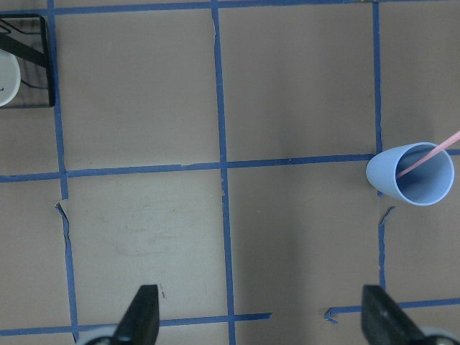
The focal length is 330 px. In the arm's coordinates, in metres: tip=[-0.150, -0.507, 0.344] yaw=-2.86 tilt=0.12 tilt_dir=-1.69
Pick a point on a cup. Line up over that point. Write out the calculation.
Cup: at (411, 175)
Where the gripper would land: (231, 210)
Error right in the image ≈ 0.263 m
Error up in the image ≈ 0.048 m
Image right, in the arm's axes = (cos(yaw), sin(yaw)) = (cos(-2.86), sin(-2.86)) = (-0.961, -0.278)
Image up, in the arm's axes = (-sin(yaw), cos(yaw)) = (0.278, -0.961)
Move = error right × image right + error up × image up = 0.263 × (-0.961, -0.278) + 0.048 × (0.278, -0.961) = (-0.239, -0.119) m
Target = tip + move = (-0.150, -0.507) + (-0.239, -0.119) = (-0.389, -0.626) m
Length of the move = √((-0.239)² + (-0.119)²) = 0.267 m
Already lined up (within 0.02 m)? 0.267 ≥ 0.02, so no
